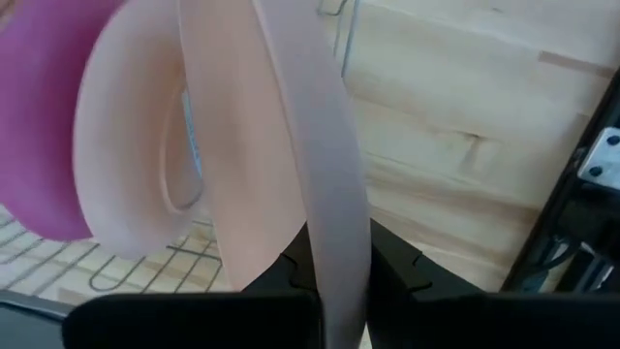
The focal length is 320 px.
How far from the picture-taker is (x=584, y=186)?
0.29m

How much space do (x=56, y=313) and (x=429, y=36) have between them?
2.003 ft

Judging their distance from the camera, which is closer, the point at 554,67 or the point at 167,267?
the point at 554,67

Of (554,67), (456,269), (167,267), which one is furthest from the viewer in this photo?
(167,267)

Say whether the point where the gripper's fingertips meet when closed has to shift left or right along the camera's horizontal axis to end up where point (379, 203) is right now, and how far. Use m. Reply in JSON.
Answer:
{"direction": "right", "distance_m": 0.060}

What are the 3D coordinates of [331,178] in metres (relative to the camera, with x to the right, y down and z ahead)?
(0.003, 0.000, 0.065)

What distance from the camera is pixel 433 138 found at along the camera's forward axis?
321mm

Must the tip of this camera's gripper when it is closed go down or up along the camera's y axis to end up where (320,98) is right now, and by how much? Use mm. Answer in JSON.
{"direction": "up", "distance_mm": 35}

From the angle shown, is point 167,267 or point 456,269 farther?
point 167,267

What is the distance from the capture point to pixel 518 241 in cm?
33.9

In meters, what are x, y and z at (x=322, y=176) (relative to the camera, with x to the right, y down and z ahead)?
(0.001, 0.000, 0.065)

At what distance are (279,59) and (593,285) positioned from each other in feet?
1.32

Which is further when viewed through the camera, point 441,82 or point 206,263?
point 206,263

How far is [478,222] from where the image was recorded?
0.34 metres

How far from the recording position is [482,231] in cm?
34.1

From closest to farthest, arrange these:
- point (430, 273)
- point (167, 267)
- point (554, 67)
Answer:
point (430, 273)
point (554, 67)
point (167, 267)

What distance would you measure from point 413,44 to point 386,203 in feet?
0.54

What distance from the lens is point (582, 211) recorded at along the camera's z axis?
0.28 metres

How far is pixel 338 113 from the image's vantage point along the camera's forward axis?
0.219 feet

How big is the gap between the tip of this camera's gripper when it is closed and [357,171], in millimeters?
46

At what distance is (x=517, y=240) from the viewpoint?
13.35 inches

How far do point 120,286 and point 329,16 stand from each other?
43.0 centimetres

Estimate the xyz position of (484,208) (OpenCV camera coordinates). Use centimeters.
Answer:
(18.1, 3.4, 33.4)

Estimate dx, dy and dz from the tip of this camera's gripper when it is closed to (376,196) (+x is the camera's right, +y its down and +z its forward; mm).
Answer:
(56, 3, 237)

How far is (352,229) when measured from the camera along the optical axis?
0.221ft

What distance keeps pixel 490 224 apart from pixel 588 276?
102 millimetres
